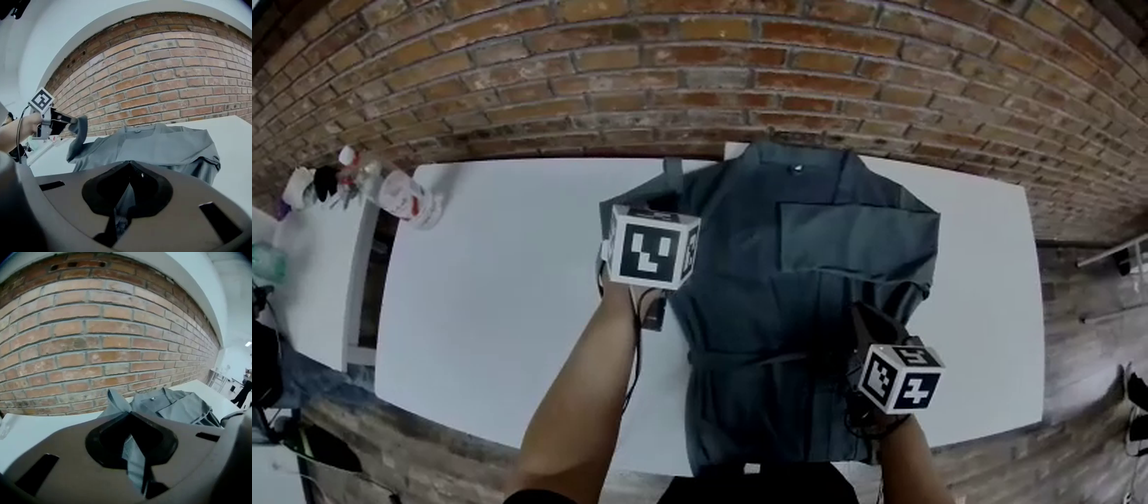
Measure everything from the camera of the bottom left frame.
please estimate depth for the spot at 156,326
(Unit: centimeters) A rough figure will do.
Its depth is about 30 cm.
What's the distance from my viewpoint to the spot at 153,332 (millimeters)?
Roughly 311 mm from the viewpoint.
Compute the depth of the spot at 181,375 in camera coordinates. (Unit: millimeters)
The camera is 594 mm from the spot at 181,375.
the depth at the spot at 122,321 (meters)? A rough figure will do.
The camera is 0.25 m from the spot at 122,321.
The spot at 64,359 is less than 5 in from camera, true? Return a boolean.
false
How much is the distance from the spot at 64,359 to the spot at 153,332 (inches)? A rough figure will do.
Approximately 16 in.
